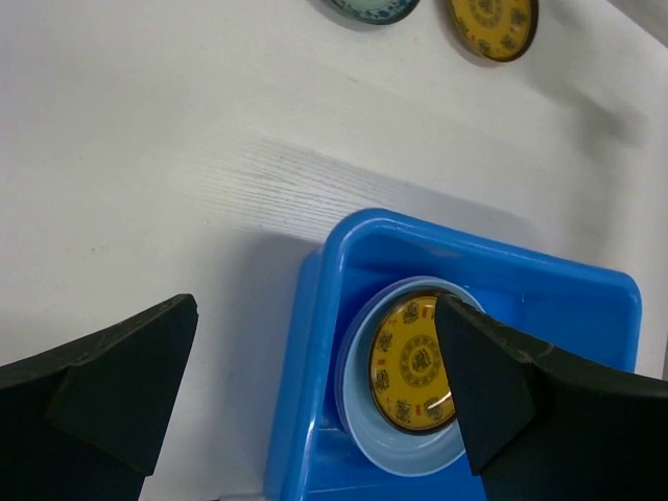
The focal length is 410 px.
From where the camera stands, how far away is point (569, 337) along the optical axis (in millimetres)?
491

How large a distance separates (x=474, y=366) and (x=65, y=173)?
12.96 inches

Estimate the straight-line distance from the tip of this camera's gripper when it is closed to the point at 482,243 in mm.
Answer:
224

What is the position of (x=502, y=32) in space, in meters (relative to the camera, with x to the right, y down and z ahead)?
(0.206, -0.277, 0.502)

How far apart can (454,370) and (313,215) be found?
11.53 inches

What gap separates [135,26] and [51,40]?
61mm

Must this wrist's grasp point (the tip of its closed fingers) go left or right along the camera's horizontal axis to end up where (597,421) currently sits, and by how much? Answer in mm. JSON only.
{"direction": "right", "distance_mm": 44}

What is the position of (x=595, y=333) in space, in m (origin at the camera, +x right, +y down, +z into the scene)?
(0.300, 0.089, 0.469)

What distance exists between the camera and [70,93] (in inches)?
12.14

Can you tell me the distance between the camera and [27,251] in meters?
0.300

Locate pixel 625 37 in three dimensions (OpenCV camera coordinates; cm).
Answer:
(44.6, -33.9, 62.4)

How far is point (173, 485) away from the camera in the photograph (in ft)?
1.157

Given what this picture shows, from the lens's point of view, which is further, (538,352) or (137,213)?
(137,213)

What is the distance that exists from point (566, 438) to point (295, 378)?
0.835 ft

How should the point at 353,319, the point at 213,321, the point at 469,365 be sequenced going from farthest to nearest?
the point at 353,319 > the point at 213,321 > the point at 469,365

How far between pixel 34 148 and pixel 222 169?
138mm

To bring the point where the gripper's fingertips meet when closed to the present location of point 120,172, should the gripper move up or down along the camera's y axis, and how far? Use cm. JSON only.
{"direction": "up", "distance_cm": 8.3}

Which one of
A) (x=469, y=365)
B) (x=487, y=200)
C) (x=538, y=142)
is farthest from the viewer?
(x=538, y=142)

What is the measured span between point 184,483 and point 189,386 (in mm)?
87

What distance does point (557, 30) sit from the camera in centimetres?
55.4

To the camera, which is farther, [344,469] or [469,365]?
[344,469]

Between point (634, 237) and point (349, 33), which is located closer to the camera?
point (349, 33)

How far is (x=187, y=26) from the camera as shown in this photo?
34.3cm

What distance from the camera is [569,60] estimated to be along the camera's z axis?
22.30 inches

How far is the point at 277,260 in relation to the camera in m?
0.388

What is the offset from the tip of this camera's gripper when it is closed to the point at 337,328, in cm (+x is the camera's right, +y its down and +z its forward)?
(0.7, 5.7, 26.5)

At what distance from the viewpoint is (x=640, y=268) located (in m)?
0.666
